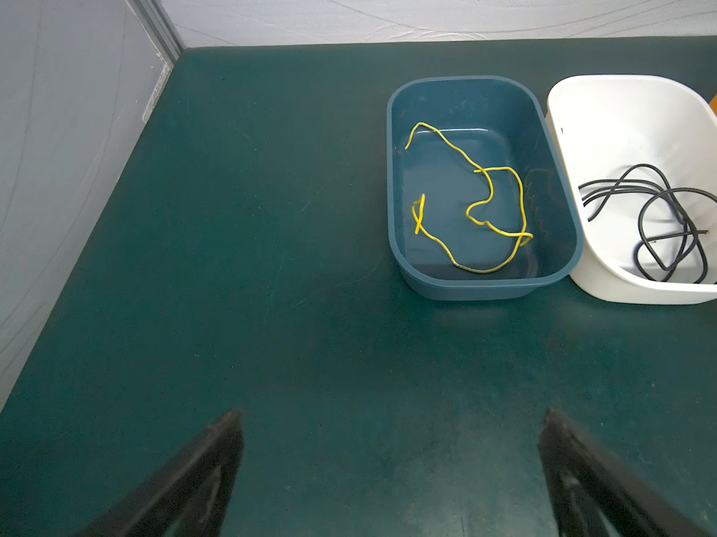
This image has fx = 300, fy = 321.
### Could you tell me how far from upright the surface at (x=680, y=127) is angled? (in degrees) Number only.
7

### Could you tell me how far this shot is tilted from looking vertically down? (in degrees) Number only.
27

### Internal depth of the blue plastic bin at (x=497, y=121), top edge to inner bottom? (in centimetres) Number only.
6.2

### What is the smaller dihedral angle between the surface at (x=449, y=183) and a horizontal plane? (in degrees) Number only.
0

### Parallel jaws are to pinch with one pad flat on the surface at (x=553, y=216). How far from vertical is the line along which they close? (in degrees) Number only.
84

